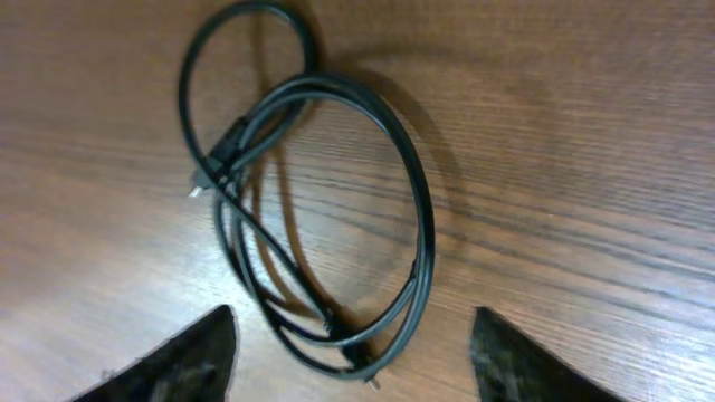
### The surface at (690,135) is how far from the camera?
In camera coordinates, the surface at (690,135) has a depth of 0.12 m.

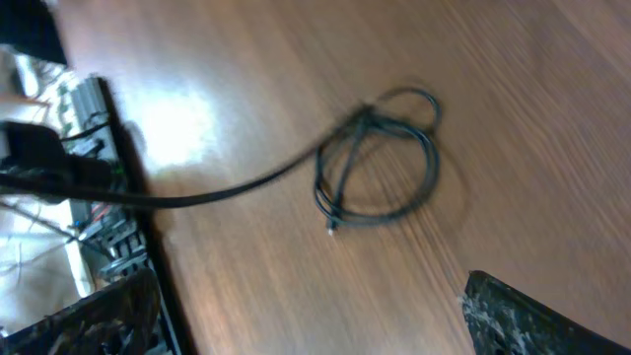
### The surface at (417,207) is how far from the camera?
In camera coordinates, the surface at (417,207) has a depth of 0.37 m.

